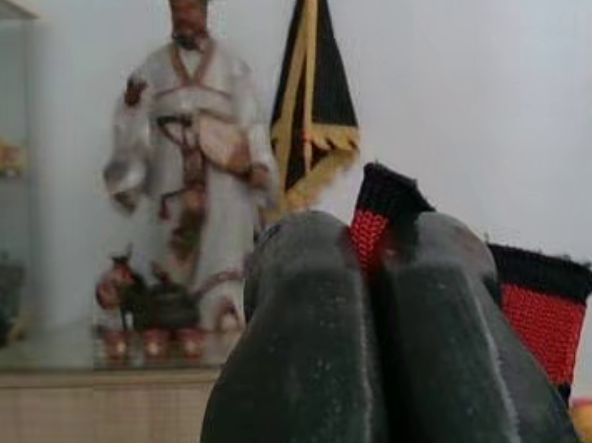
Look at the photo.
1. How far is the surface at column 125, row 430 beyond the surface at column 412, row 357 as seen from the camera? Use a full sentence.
From the viewpoint, the surface at column 125, row 430 is farther than the surface at column 412, row 357 by approximately 853 mm.
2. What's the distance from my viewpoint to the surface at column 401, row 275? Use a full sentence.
The estimated depth of the surface at column 401, row 275 from the camera is 75 mm.
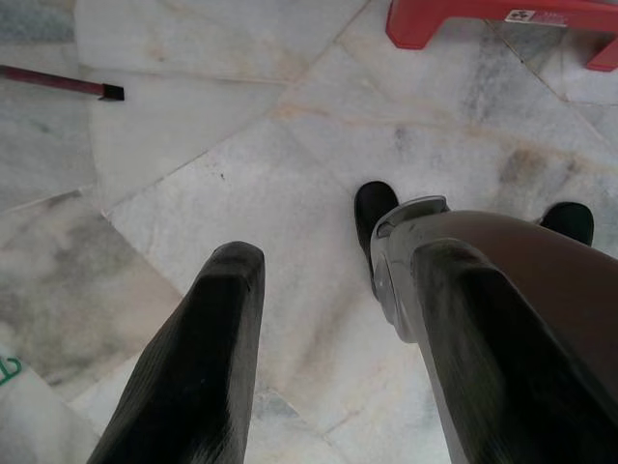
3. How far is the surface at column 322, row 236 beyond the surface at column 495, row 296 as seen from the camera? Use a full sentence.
From the viewpoint, the surface at column 322, row 236 is farther than the surface at column 495, row 296 by approximately 560 mm.
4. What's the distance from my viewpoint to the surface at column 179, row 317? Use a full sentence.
The estimated depth of the surface at column 179, row 317 from the camera is 66 mm.
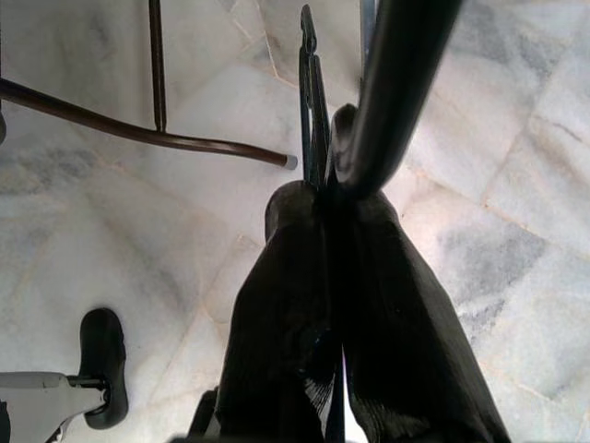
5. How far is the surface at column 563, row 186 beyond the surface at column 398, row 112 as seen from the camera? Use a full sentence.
From the viewpoint, the surface at column 563, row 186 is farther than the surface at column 398, row 112 by approximately 610 mm.
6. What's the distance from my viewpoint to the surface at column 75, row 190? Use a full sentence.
The estimated depth of the surface at column 75, row 190 from the camera is 671 mm.
